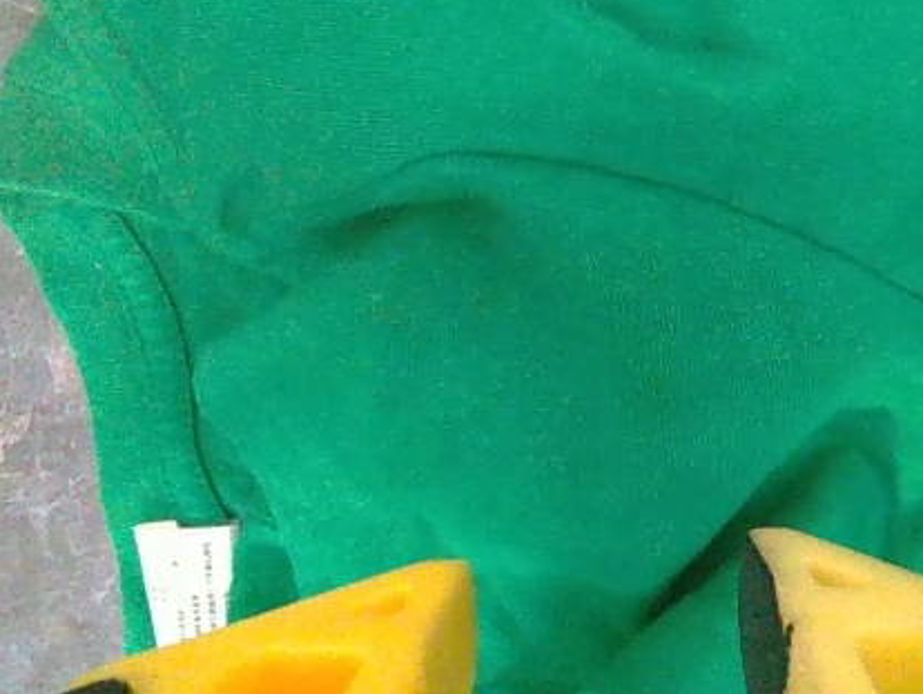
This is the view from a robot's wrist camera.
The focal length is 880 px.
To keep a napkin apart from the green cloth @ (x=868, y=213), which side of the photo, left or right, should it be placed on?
left
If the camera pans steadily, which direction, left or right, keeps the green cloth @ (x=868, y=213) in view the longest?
right
